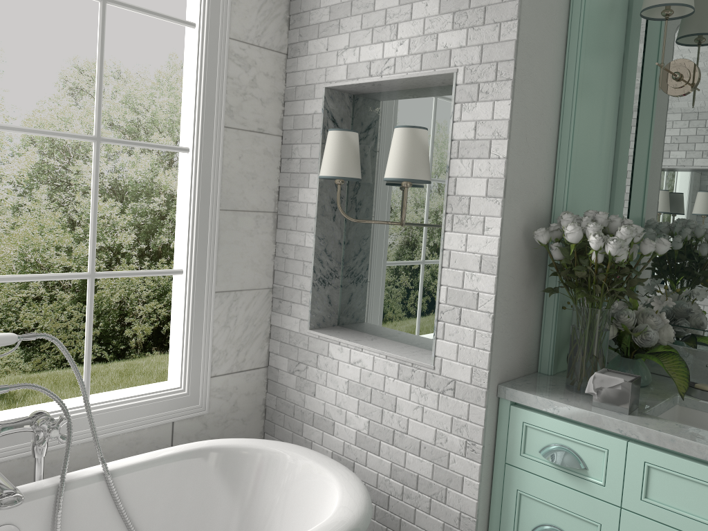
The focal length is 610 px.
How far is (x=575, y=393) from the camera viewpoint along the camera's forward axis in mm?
2143

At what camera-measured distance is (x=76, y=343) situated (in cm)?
741

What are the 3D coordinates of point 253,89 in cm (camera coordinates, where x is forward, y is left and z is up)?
(277, 46, 68)

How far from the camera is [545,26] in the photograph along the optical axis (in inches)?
86.7

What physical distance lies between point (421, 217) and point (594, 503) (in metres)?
1.22

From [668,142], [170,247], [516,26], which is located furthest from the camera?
[170,247]

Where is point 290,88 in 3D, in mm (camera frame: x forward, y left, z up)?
(2872, 297, 707)

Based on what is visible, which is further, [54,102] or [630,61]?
[54,102]

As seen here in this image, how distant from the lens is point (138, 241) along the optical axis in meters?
7.86

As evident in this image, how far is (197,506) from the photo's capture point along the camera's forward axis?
2.35m

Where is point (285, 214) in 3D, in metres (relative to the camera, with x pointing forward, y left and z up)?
(2.90, 0.33, 0.12)

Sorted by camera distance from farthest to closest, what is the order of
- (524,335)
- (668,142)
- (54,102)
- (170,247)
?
(170,247)
(54,102)
(668,142)
(524,335)

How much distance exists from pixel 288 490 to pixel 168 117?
21.5 ft

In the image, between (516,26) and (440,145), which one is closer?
(516,26)

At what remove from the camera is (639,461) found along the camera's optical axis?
1.86 m

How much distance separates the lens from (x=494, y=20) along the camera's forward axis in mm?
2123

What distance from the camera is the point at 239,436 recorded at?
2.90 m

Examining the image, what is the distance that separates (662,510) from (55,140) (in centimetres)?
705

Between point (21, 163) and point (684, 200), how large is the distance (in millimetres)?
6663

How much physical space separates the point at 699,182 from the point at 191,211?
2.05 meters

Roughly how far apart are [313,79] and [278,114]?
9.9 inches

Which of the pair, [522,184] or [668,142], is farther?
[668,142]

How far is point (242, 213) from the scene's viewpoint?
2792 millimetres
